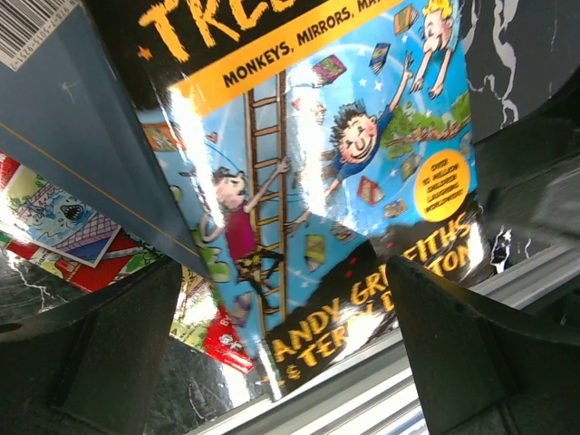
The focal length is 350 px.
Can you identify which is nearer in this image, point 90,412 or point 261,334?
point 90,412

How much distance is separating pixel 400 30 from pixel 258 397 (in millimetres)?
206

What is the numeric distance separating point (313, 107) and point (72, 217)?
0.315 ft

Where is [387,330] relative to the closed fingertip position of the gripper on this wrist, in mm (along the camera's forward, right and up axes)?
(21, 48, -34)

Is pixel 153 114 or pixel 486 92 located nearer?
pixel 153 114

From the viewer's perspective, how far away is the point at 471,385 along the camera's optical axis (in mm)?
84

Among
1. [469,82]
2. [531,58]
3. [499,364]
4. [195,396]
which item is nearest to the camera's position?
[499,364]

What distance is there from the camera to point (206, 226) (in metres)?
0.117

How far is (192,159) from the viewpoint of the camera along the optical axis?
10.9 cm

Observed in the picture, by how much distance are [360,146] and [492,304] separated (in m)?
0.071

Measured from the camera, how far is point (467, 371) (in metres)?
0.086

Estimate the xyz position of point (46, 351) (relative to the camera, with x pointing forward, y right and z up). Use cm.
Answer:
(6.6, -4.6, -2.5)

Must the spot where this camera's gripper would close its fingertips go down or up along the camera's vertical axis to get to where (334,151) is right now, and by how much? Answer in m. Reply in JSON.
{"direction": "up", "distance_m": 0.045}

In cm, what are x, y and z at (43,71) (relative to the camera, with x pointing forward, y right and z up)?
(9.9, -7.1, 4.3)

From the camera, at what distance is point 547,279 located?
1.123ft

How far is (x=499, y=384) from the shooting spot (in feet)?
0.238

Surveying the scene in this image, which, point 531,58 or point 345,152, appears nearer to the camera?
point 345,152

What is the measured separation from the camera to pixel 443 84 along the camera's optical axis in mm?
145

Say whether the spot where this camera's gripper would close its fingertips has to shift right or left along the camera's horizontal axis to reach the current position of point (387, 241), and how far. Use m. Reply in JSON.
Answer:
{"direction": "right", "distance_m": 0.044}

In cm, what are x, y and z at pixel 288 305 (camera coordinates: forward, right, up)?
(14.1, -0.1, -3.4)

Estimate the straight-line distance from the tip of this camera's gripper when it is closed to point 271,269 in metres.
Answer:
0.017

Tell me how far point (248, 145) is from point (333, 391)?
19.9 cm

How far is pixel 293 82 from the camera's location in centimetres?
11.6

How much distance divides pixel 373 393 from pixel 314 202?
19.9 cm

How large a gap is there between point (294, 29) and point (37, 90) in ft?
0.257

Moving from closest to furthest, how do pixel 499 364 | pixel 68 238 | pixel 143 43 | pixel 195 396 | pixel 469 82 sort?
pixel 499 364, pixel 143 43, pixel 68 238, pixel 195 396, pixel 469 82

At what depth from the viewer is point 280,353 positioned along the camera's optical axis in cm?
14.6
